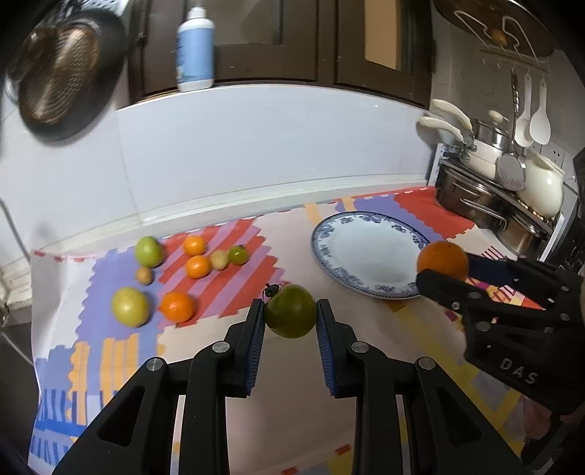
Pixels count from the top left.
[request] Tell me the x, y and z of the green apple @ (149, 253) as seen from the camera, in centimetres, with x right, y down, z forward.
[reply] -20.4, 0.7, 28.2
